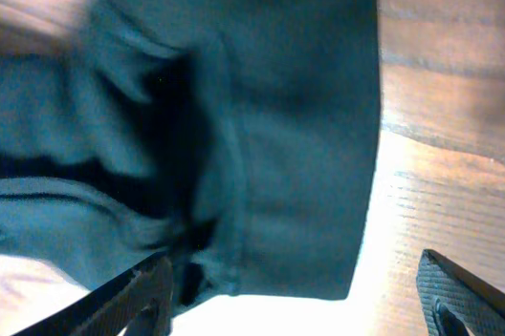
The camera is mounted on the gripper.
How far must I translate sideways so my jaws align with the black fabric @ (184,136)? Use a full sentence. The sideways correction needed to align the end effector with the black fabric @ (184,136) is 5.3 cm to the left.
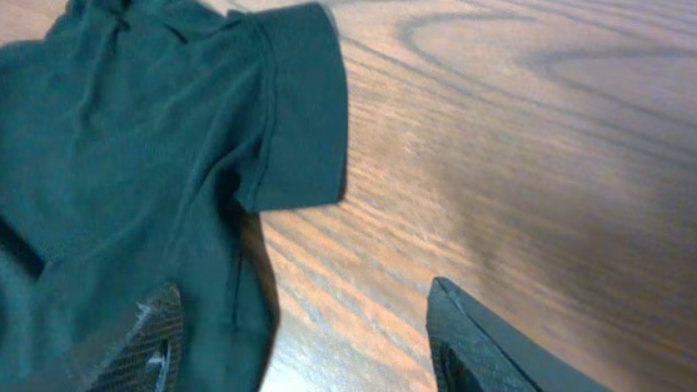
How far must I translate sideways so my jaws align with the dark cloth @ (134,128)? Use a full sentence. The sideways correction needed to align the end effector with the dark cloth @ (134,128) is 15.7 cm to the left.
